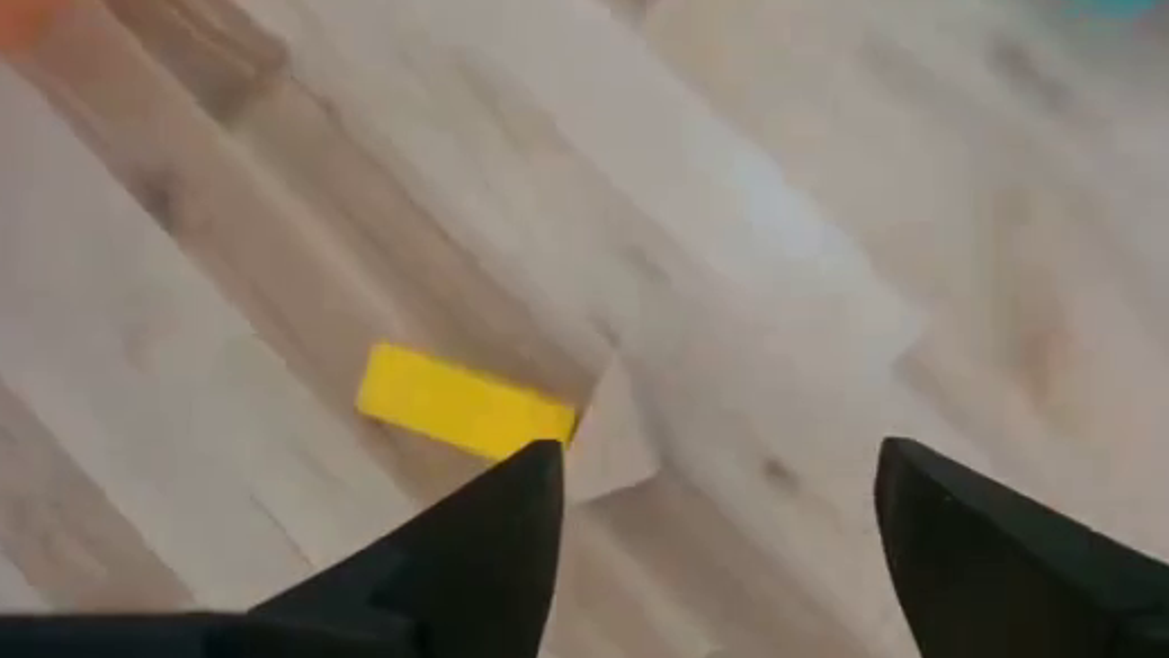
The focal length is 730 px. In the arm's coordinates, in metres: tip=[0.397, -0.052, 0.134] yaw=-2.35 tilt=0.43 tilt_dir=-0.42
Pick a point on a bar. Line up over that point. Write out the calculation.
Bar: pixel (462, 399)
Spot straight below the gripper: (754, 424)
Gap right in the picture ≈ -0.093 m
Gap up in the picture ≈ 0.008 m
Picture right, in the arm's axes = (cos(yaw), sin(yaw)) = (cos(-2.35), sin(-2.35)) = (-0.703, -0.711)
Picture up, in the arm's axes = (-sin(yaw), cos(yaw)) = (0.711, -0.703)
Move = gap right · picture right + gap up · picture up = -0.093 · (-0.703, -0.711) + 0.008 · (0.711, -0.703) = (0.071, 0.060) m
New position = tip + move = (0.397, -0.052) + (0.071, 0.060) = (0.468, 0.008) m
Distance to move = √(0.071² + 0.060²) = 0.093 m
Lined up already (within 0.02 m)? 0.093 ≥ 0.02, so no
